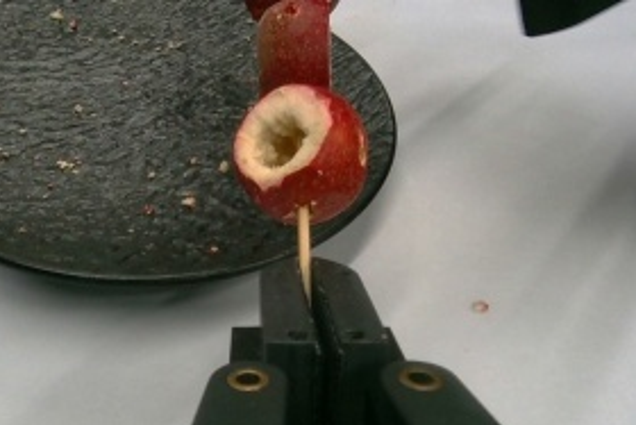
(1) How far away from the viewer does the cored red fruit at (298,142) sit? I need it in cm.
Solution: 9.3 centimetres
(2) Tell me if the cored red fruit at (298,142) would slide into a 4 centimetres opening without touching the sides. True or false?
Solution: True
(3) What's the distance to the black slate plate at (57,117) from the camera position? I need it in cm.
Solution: 21.1 centimetres
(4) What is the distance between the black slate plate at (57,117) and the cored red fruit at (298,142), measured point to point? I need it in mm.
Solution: 156 millimetres
